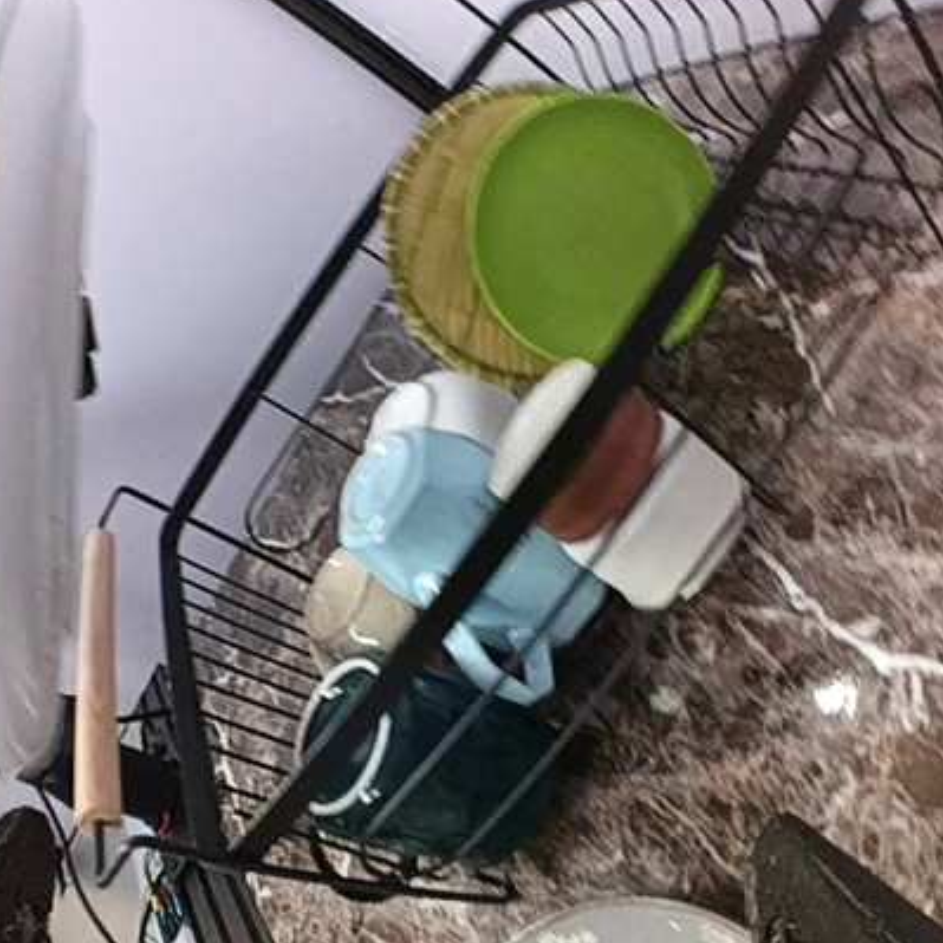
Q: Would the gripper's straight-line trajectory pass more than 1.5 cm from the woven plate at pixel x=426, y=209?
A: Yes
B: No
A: A
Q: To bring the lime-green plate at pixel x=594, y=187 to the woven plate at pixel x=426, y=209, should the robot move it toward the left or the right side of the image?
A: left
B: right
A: A
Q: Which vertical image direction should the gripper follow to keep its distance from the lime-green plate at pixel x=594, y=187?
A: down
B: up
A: A
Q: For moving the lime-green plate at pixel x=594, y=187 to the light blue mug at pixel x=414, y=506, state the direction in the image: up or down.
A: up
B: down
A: B
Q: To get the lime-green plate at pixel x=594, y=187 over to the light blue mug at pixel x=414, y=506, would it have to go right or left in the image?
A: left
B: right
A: A
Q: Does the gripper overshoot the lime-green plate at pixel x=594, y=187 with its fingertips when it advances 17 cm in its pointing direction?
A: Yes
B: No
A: B
